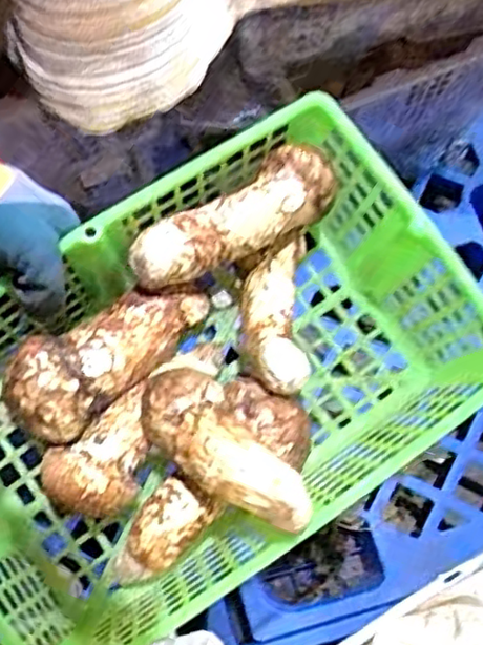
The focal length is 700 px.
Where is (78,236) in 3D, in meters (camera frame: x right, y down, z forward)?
(-0.097, -0.050, 0.414)

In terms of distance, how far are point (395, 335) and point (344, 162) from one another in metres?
0.13

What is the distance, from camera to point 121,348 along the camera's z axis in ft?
1.46

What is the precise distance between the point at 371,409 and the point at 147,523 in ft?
0.60

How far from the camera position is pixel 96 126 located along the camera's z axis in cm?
49.3

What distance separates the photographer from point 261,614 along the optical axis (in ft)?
3.15

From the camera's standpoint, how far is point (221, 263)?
0.44 meters

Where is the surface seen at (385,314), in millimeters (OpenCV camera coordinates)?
(105, -5, 520)

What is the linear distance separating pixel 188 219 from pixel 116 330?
3.29 inches

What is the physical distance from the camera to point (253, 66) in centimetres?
78.3

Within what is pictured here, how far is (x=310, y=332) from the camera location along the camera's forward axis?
0.52 m

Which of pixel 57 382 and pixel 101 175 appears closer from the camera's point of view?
pixel 57 382

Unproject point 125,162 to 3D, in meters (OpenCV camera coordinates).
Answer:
(-0.138, -0.188, 0.840)

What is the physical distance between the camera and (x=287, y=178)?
44.8 centimetres

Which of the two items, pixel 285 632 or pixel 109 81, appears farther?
pixel 285 632

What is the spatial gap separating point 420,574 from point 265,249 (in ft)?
2.24

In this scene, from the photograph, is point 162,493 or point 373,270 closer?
point 162,493

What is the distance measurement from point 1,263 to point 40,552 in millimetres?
202

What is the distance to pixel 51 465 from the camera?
425 mm

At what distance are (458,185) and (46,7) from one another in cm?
91.5

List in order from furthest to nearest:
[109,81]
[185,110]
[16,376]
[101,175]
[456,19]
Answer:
[101,175] → [456,19] → [185,110] → [109,81] → [16,376]

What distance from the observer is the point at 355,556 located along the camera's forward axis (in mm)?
1086

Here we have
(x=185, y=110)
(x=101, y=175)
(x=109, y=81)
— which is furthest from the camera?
(x=101, y=175)
